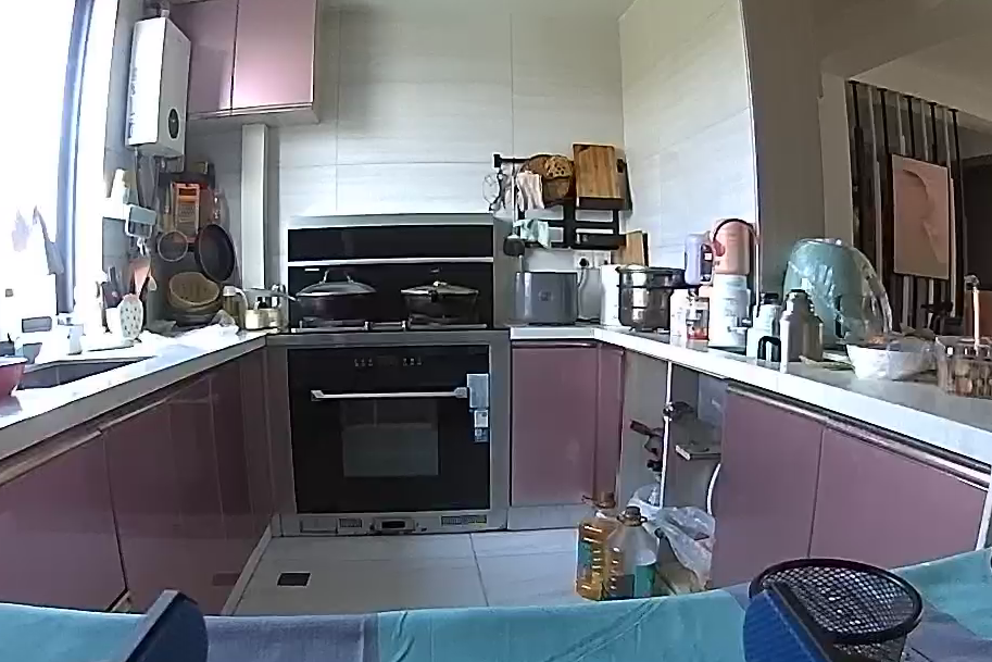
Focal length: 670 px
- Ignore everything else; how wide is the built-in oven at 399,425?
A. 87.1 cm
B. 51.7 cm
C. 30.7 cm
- A
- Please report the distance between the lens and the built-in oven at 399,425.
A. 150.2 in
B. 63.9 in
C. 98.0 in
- C
